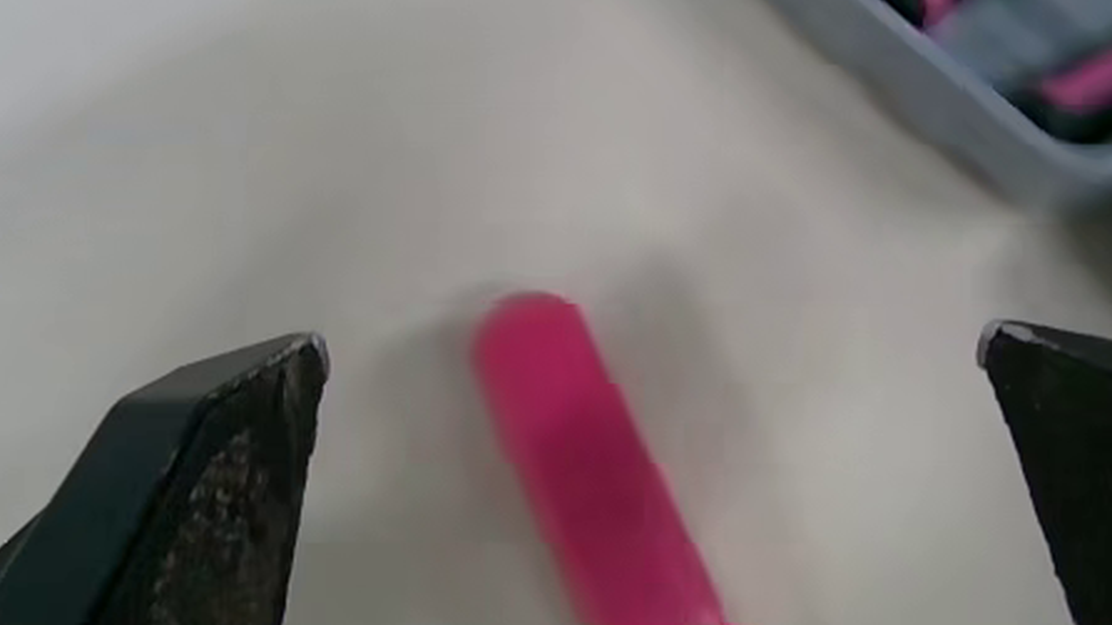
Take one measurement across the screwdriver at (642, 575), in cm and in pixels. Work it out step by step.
Physical size ≈ 1.9 cm
Opposite edges: (576, 607), (697, 550)
Apparent size = √((697 − 576)² + (607 − 550)²) = 134 px
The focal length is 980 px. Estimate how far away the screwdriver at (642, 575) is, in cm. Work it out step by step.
Distance = focal length × physical size ÷ apparent size = 980 × 1.9 ÷ 134 = 13.9 cm
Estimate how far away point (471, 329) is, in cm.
16.5
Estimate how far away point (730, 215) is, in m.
0.17
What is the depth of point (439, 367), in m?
0.16
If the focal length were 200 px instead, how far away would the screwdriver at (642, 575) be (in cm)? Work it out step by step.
Distance = focal length × physical size ÷ apparent size = 200 × 1.9 ÷ 134 = 2.8 cm
